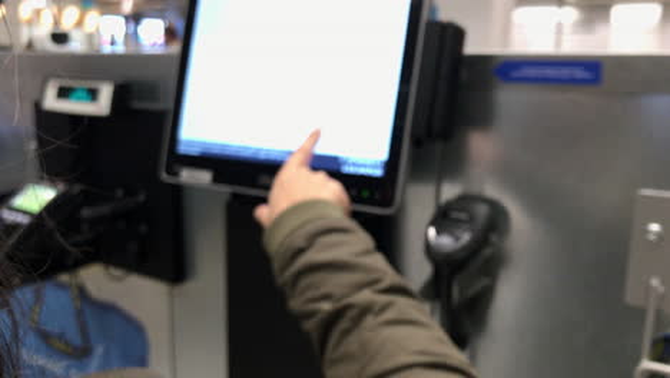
physical length of the blue sign on wall @ (x=550, y=72): 0.5 ft
the barcode scanner @ (x=461, y=254) aperture needed: 0.3 ft
the barcode scanner @ (x=461, y=254) depth: 4.3 ft
